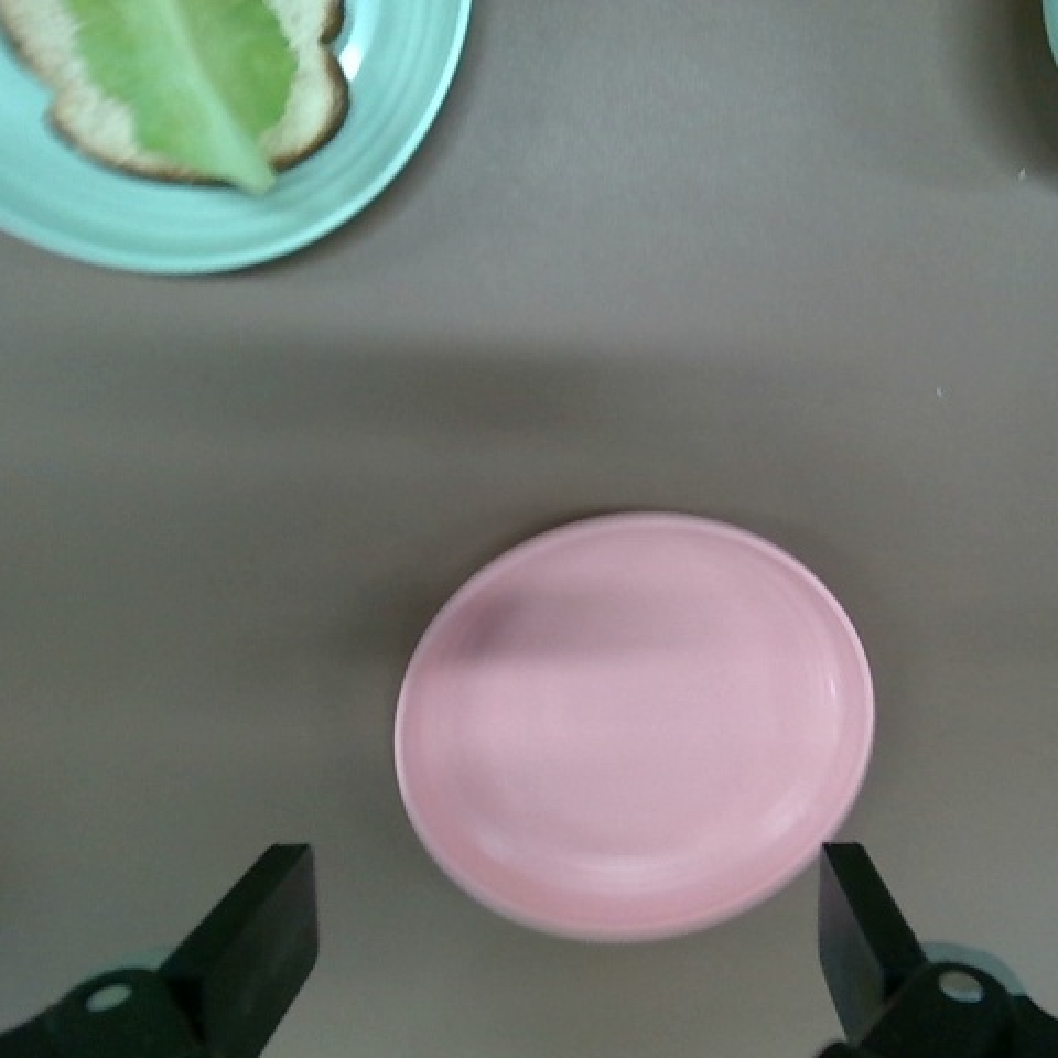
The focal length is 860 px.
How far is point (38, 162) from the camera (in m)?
0.27
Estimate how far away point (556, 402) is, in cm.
32.6
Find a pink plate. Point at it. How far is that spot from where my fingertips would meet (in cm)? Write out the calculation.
Where the fingertips would meet: pixel (570, 861), depth ≈ 16.4 cm
Pink plate: pixel (633, 710), depth ≈ 37.1 cm
Forward = object depth - fingertip depth = 37.1 - 16.4 = 20.7 cm
Right of the fingertips ≈ 1.4 cm
Down from the fingertips ≈ 1.2 cm
Total distance = √(forward² + right² + down²) = √(20.7² + 1.4² + 1.2²) = 20.8 cm
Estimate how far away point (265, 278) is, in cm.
30.1
